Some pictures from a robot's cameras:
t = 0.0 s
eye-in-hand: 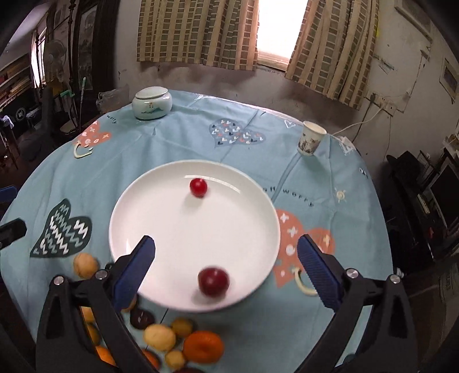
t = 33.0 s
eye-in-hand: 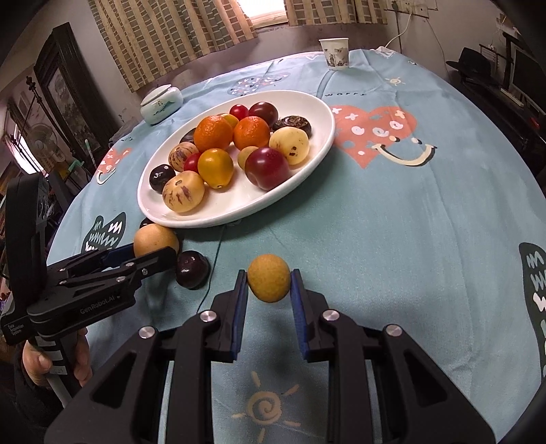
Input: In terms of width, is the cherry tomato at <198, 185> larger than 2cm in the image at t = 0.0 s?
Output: Yes
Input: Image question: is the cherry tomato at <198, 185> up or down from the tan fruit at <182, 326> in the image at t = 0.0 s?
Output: Up
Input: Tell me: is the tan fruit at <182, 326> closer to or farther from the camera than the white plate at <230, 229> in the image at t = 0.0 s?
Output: Closer
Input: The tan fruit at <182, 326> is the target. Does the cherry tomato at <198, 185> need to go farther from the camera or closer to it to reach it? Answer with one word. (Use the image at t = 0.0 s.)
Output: Closer
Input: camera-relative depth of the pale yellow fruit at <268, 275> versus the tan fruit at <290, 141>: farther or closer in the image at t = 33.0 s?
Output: Closer
